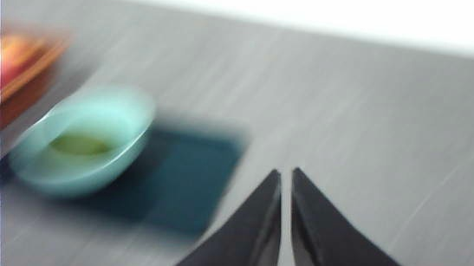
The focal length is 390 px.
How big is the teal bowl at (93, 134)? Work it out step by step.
Actual span ≈ 19.2 cm
Edge pixels: (32, 187), (142, 93)
Span in the image = √((142 - 32)² + (187 - 93)²) = 145 px
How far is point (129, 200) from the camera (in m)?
0.433
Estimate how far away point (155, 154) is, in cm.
48.9
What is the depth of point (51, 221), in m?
0.408
